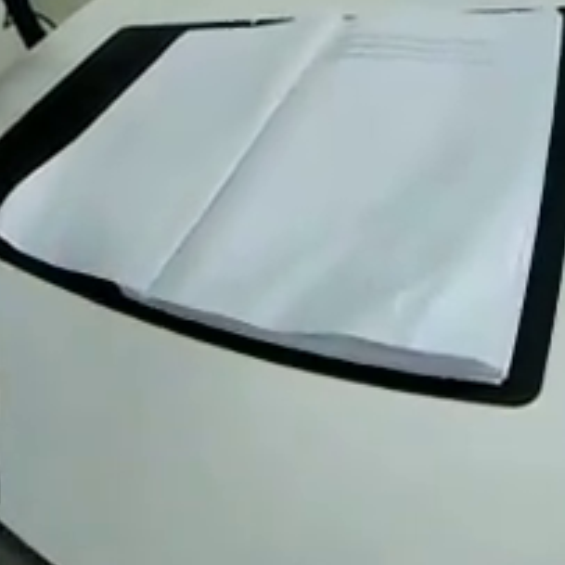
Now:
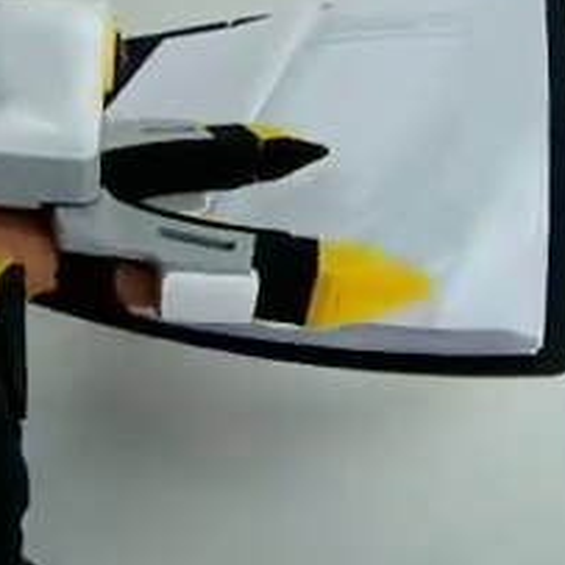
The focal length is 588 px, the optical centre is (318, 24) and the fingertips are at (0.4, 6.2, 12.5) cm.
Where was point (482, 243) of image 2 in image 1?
[466, 270]
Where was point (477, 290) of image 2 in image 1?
[453, 316]
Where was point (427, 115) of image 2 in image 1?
[431, 139]
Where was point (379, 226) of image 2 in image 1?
[372, 242]
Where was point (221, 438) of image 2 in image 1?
[201, 425]
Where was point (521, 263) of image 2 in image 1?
[499, 293]
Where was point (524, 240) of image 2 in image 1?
[505, 272]
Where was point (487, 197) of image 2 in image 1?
[476, 226]
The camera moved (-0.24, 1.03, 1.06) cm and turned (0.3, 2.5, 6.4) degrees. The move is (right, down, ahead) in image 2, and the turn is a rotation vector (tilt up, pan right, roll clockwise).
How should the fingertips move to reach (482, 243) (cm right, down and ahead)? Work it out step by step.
Match in image 1: (466, 270)
Lens distortion: too large to triangulate
Depth by eye ≈ 23.5 cm
Right of the camera ≈ 7.1 cm
Down from the camera ≈ 9.5 cm
From the fingertips = (right, down, depth) − fingertips = (7.1, 9.5, 23.5) − (0.4, 6.2, 12.5) = (6.7, 3.3, 11.0) cm
Is that point where the fingertips would close? no
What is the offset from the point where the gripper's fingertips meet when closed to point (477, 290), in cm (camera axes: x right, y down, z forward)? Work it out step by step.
Match in image 1: (453, 316)
Lens distortion: too large to triangulate
Depth by eye ≈ 21.5 cm
Right of the camera ≈ 6.5 cm
Down from the camera ≈ 10.8 cm
From the fingertips = (right, down, depth) − fingertips = (6.5, 10.8, 21.5) − (0.4, 6.2, 12.5) = (6.1, 4.6, 9.0) cm
Is that point where the fingertips would close? no
